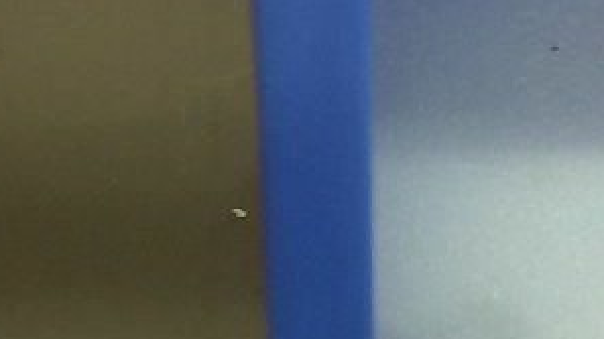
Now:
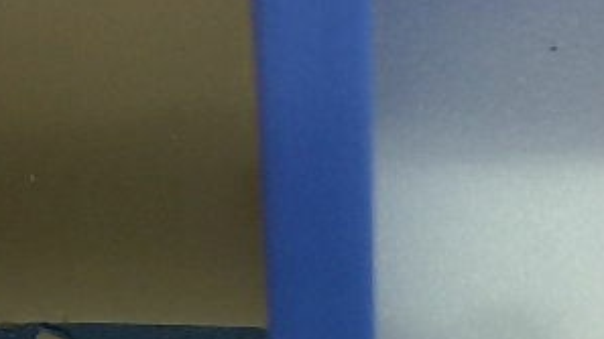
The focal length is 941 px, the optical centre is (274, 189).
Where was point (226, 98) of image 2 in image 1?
[166, 141]
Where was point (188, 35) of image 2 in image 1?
[126, 80]
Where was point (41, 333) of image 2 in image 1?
out of view
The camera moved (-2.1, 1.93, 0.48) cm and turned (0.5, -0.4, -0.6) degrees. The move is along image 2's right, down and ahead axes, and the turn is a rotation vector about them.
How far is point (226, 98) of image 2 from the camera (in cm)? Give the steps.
Match in image 1: (166, 141)
Lens distortion: small
Corrected for the turn = (166, 141) rotated by (-0.5, 0.4, 0.6) degrees = (173, 148)
Disparity in x = 173 - 226 = -53 px
Pixels from centre = 173 - 274 = -101 px
Depth = (focal length * move right - pixels from centre * move ahead) / disparity = (941 * (-2.1) - (-101) * 0.48) / (-53) = (-1976.1 - (-48.48)) / (-53) = -1927.62 / (-53) = 36.4 cm
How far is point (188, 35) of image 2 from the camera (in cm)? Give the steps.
Match in image 1: (126, 80)
Lens distortion: small
Corrected for the turn = (126, 80) rotated by (-0.5, 0.4, 0.6) degrees = (134, 87)
Disparity in x = 134 - 188 = -54 px
Pixels from centre = 134 - 274 = -140 px
Depth = (focal length * move right - pixels from centre * move ahead) / disparity = (941 * (-2.1) - (-140) * 0.48) / (-54) = (-1976.1 - (-67.2)) / (-54) = -1908.9 / (-54) = 35.4 cm
